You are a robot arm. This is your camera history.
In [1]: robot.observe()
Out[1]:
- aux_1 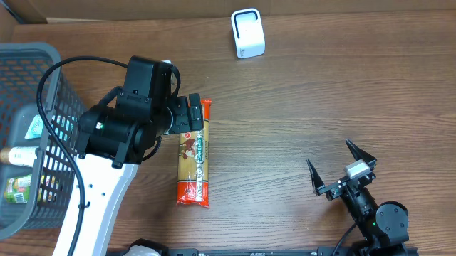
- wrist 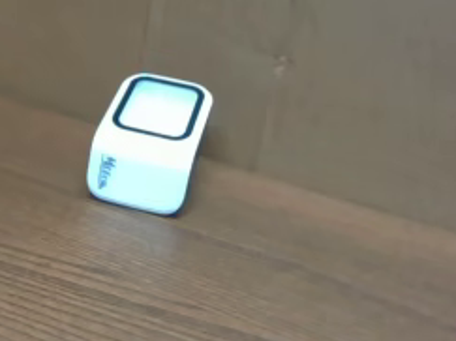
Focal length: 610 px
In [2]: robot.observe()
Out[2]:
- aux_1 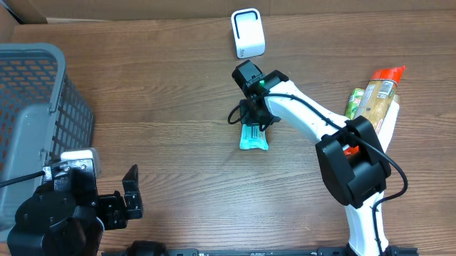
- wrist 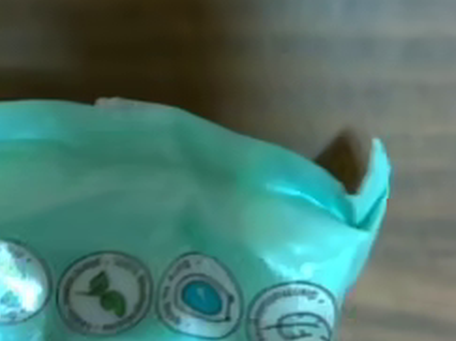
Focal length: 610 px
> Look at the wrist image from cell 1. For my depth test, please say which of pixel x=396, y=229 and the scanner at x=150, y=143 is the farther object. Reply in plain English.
When pixel x=396, y=229 and the scanner at x=150, y=143 are compared by camera distance, the farther is pixel x=396, y=229.
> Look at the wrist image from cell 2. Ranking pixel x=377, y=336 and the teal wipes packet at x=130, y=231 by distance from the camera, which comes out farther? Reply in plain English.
Between pixel x=377, y=336 and the teal wipes packet at x=130, y=231, the greater distance from the camera belongs to pixel x=377, y=336.
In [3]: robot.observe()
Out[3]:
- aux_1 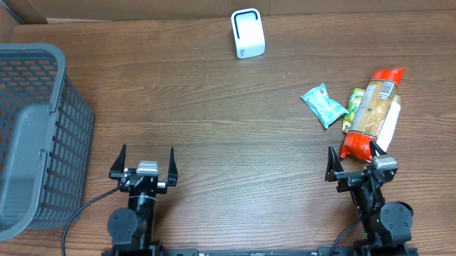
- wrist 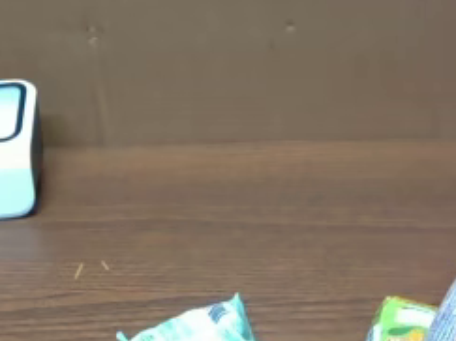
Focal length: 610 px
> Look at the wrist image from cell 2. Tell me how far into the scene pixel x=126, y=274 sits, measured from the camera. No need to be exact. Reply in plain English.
Relative to the camera, pixel x=126, y=274 sits at a depth of 88mm.
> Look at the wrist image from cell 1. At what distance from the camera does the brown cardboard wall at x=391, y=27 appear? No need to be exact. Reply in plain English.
The brown cardboard wall at x=391, y=27 is at a depth of 577mm.
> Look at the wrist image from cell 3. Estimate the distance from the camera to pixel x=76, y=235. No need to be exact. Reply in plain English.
The z-distance from the camera to pixel x=76, y=235 is 475mm.
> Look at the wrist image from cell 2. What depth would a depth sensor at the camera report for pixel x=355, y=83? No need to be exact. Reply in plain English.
By my estimate, pixel x=355, y=83 is 107mm from the camera.
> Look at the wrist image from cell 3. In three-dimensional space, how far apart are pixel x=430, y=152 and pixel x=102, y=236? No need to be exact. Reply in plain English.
As the crow flies, pixel x=430, y=152 to pixel x=102, y=236 is 315mm.
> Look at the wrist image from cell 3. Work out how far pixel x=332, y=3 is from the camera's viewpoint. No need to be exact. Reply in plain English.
Pixel x=332, y=3 lies at roughly 569mm from the camera.
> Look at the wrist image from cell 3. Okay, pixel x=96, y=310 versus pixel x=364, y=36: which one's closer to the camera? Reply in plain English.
In the comparison between pixel x=96, y=310 and pixel x=364, y=36, the closer to the camera is pixel x=96, y=310.
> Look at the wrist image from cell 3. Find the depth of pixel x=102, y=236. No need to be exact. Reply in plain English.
The z-distance from the camera to pixel x=102, y=236 is 471mm.
